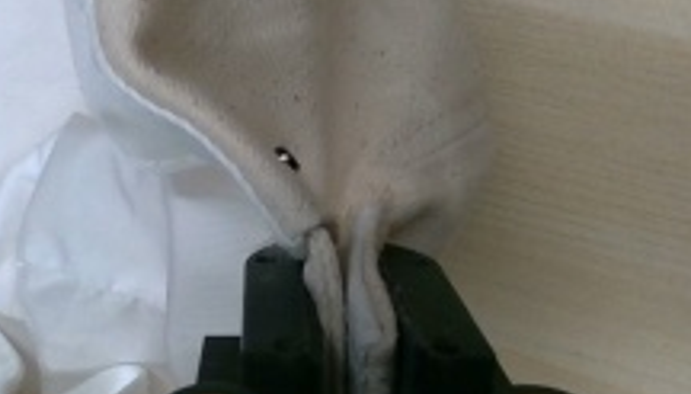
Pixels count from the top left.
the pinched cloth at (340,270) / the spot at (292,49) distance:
35 mm
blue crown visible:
No
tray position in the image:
Can't see any tray
